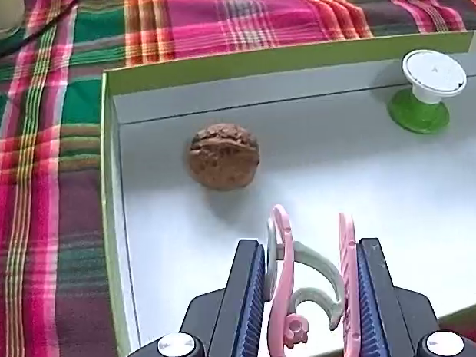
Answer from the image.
The walnut sits 19.4cm from the camera.
A grasp on the walnut requires a jaw opening of about 3.1cm.
The walnut at pixel <223, 153> lies at a distance from the pink clip at pixel <288, 330> of about 10.2cm.
